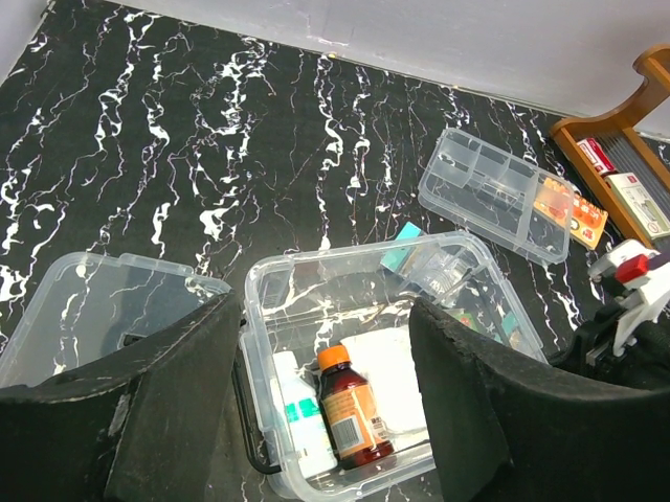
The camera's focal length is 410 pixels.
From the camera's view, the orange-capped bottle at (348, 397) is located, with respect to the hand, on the right.
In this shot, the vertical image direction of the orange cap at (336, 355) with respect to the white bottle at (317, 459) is up.
